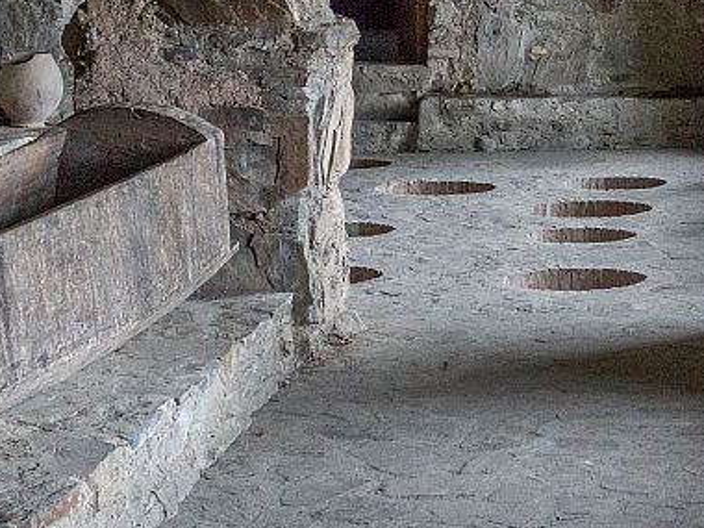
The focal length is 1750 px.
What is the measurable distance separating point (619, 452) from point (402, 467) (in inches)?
23.1

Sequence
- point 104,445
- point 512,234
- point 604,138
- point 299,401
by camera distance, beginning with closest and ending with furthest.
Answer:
1. point 104,445
2. point 299,401
3. point 512,234
4. point 604,138

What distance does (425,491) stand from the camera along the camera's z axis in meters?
4.35

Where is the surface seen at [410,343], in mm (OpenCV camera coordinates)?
(196, 265, 5835)

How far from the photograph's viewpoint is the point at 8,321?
11.4 ft

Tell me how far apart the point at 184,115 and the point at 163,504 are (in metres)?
1.37

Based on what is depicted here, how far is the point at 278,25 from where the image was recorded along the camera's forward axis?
539cm

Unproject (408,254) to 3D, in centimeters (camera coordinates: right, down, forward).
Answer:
(24, -4, 743)

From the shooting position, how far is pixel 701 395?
5145 millimetres

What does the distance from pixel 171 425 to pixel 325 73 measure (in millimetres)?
1644

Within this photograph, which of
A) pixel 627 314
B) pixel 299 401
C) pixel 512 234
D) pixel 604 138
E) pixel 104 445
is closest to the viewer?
pixel 104 445

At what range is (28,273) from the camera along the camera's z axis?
3606 millimetres

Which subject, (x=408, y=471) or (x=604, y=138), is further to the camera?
(x=604, y=138)

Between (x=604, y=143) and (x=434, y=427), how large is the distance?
21.1 feet

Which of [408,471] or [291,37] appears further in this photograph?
[291,37]

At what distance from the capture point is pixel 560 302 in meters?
6.43

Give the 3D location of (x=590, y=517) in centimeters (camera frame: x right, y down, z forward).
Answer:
(56, 60, 413)

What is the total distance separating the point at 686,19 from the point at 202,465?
7.65 metres

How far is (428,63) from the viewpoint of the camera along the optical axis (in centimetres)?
1165

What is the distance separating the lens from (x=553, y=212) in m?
8.64

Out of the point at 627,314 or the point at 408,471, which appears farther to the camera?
the point at 627,314

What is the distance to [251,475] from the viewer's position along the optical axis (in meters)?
4.51

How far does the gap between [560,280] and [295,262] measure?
177 cm
